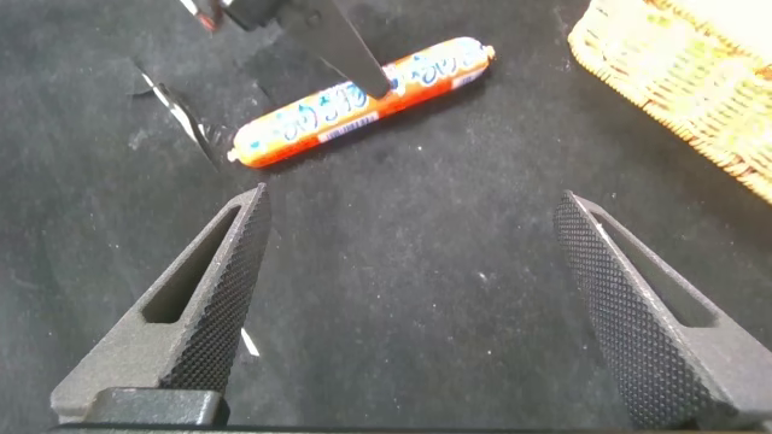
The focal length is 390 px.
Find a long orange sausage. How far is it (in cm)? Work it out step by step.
Position in the image: (333, 112)
Endpoints: (228, 155), (492, 47)
Size in the image = sqrt((492 - 228)^2 + (155 - 47)^2) = 285 px
Real size ≈ 19.0 cm
Distance = focal length * real size / size in the image = 390 * 19.0 / 285 = 26.0 cm
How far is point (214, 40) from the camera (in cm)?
29.7
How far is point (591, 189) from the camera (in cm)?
22.6
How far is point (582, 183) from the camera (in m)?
0.227
